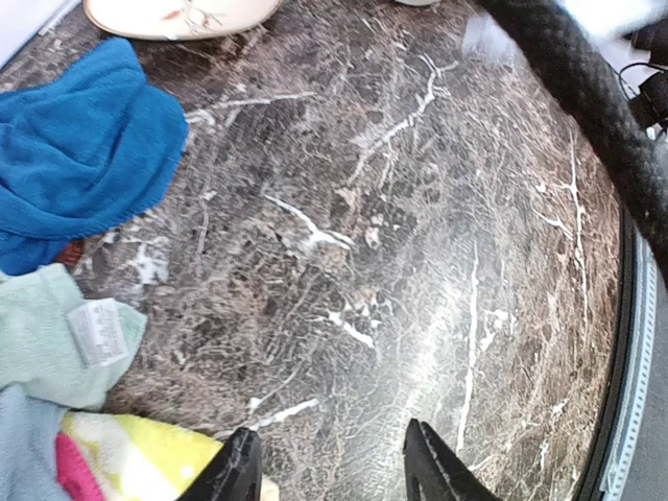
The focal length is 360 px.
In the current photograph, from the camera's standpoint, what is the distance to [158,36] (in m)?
0.228

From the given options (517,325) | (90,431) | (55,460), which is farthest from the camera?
(517,325)

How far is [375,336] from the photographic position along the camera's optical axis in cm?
24.6

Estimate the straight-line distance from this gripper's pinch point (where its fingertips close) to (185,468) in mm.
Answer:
133

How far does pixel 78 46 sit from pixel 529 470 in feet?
1.862

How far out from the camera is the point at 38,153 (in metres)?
0.173

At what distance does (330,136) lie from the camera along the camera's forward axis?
10.91 inches

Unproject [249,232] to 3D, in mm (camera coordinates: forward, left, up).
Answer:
(240, 51, 13)

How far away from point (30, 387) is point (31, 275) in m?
0.060

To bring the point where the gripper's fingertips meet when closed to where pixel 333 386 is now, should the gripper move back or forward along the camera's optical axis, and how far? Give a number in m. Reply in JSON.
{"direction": "forward", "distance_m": 0.136}

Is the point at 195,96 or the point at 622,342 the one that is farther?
the point at 622,342

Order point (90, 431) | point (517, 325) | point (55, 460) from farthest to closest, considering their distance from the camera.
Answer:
point (517, 325), point (90, 431), point (55, 460)

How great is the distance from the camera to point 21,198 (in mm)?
165

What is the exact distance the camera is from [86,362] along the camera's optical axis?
0.149m

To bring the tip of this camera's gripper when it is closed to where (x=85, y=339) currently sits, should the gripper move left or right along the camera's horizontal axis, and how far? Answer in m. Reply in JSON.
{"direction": "left", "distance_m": 0.117}

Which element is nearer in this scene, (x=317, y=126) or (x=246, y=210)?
(x=246, y=210)

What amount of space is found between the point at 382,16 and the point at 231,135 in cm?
24.1

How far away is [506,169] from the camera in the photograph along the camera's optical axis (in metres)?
0.328

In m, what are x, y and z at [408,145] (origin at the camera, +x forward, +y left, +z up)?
(0.297, -0.073, 0.092)

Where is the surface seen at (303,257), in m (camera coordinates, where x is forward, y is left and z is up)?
(0.246, 0.015, -0.004)

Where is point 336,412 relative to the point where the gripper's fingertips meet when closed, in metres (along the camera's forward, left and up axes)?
(0.132, -0.005, -0.054)

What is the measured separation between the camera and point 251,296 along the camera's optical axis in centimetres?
22.9

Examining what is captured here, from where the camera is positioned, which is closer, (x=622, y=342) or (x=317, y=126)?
(x=317, y=126)

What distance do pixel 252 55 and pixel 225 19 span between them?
0.046 meters

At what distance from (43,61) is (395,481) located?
45.7cm

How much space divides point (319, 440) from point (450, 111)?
1.036ft

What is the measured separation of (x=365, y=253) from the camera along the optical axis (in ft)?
0.852
